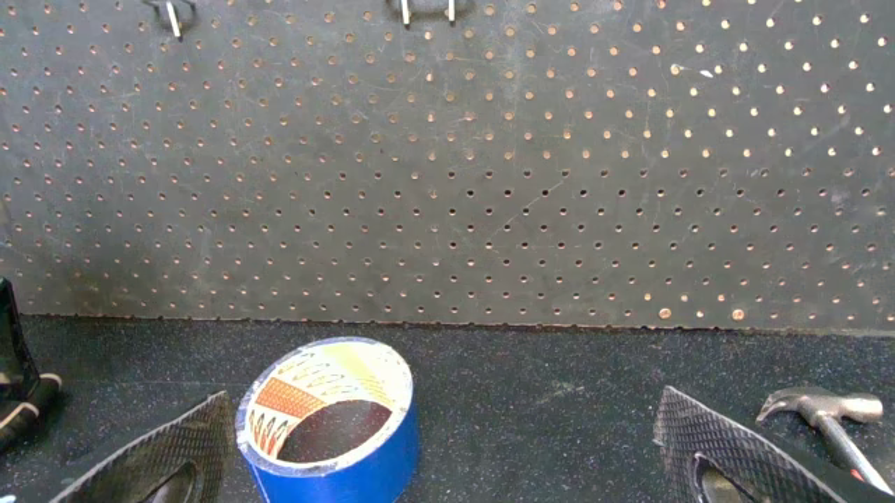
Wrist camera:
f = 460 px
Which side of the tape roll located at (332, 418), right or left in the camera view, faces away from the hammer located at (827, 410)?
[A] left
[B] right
[A]
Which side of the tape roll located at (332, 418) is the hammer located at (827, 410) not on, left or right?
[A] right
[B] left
[B]
